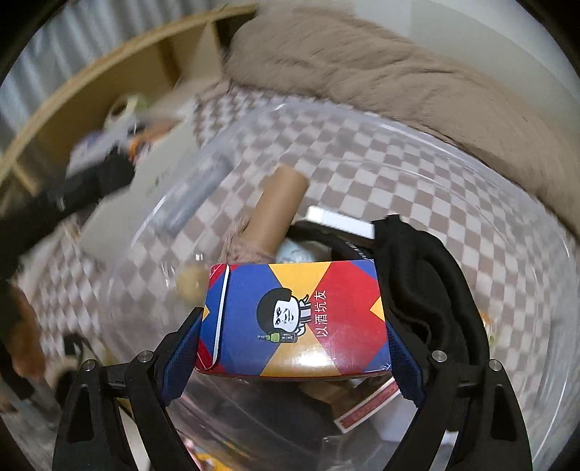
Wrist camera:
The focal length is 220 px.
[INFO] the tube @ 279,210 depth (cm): 22.4
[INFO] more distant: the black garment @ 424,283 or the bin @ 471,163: bin
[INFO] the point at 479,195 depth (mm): 363
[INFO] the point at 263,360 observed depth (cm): 8.9
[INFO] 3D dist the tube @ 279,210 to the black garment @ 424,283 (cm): 16.4
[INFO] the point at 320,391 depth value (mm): 214
